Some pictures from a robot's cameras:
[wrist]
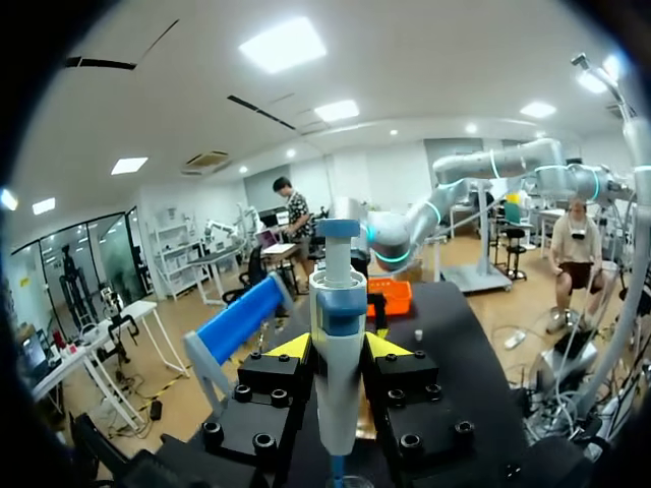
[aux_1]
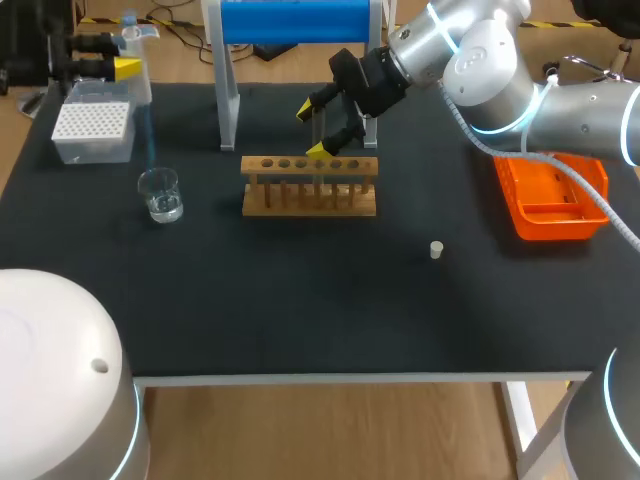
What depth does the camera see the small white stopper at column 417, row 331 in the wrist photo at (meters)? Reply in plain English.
0.57 m, roughly.
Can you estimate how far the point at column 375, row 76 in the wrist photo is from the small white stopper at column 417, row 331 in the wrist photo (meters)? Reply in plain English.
Just about 2.69 m.
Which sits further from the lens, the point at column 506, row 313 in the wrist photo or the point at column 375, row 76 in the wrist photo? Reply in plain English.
The point at column 375, row 76 in the wrist photo is farther.
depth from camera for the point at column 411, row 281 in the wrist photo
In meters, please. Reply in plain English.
The camera is 2.60 m from the point at column 411, row 281 in the wrist photo.
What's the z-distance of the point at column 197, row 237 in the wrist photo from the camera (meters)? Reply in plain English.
4.45 m from the camera.
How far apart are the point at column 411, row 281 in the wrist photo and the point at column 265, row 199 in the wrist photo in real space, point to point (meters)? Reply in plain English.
Roughly 5.12 m in a straight line.
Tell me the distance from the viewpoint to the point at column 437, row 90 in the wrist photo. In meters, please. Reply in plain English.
Close to 2.17 m.
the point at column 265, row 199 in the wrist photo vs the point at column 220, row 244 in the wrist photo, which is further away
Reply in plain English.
The point at column 265, row 199 in the wrist photo is the more distant one.
